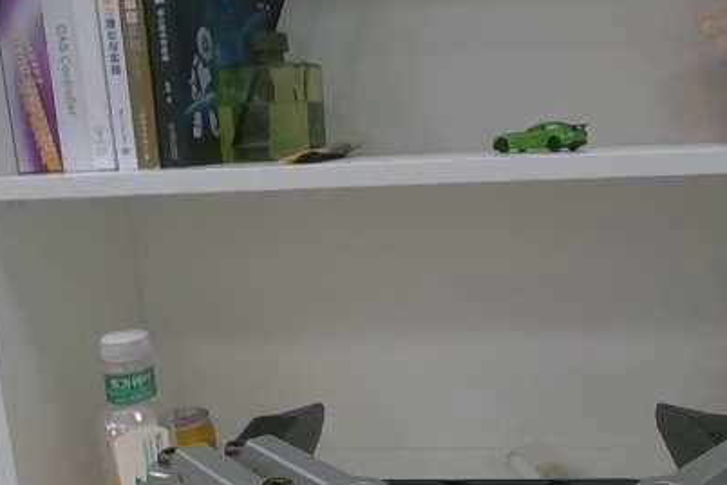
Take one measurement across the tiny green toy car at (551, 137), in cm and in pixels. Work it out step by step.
Actual size ~ 7.7 cm
Edge pixels: (496, 137), (586, 137)
Apparent size = 586 - 496 = 90 px
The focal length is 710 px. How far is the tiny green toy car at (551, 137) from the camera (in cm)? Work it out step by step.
Depth = focal length * actual size / apparent size = 710 * 7.7 / 90 = 60.7 cm
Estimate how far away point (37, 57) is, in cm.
60.6
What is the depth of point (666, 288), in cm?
78.1
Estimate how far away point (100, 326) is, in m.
0.743
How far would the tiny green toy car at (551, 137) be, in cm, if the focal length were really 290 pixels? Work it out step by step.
Depth = focal length * actual size / apparent size = 290 * 7.7 / 90 = 24.8 cm
